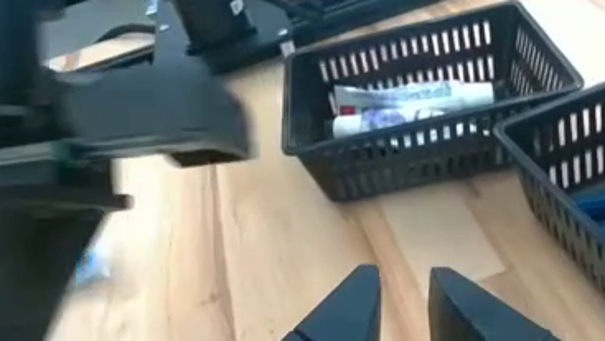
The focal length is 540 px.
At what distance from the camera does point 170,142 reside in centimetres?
13.4

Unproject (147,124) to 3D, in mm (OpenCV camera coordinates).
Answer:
(-37, -11, 134)

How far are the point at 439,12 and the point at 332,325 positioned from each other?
44.6 cm

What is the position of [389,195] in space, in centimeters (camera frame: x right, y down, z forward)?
(5.1, 1.4, 30.7)

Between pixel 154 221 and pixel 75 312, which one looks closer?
pixel 75 312

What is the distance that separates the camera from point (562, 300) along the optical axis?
222 millimetres

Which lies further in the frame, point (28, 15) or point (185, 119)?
point (28, 15)

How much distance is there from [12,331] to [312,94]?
0.781 ft

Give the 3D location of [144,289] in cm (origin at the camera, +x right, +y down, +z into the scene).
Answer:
(-8.7, 6.7, 30.7)

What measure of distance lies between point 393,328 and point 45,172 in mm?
160

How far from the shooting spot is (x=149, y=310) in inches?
11.51

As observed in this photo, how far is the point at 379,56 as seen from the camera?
1.172ft

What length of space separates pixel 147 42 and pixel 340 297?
1.819 feet

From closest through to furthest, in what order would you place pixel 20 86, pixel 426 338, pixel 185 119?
pixel 185 119 → pixel 20 86 → pixel 426 338

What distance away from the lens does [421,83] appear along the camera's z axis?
14.27 inches

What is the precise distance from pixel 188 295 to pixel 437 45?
22.0cm

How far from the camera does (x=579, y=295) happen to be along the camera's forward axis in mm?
222

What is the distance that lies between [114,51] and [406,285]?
0.458 meters

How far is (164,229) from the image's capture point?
0.343 metres

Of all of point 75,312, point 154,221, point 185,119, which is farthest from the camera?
point 154,221

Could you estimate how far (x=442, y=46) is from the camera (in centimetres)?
35.0

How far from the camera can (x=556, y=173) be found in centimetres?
25.8

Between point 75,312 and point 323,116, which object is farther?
point 323,116
